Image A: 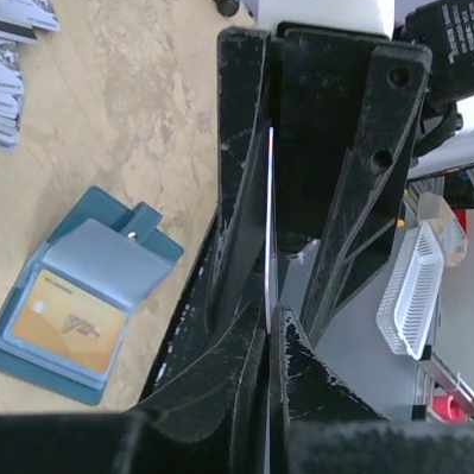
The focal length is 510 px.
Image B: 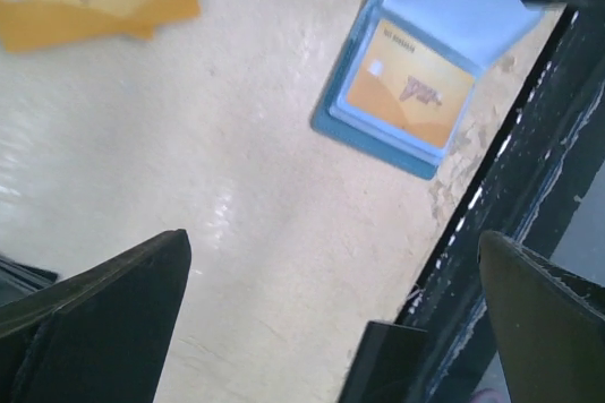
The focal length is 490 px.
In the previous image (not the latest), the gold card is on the left.
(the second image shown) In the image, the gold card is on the right.
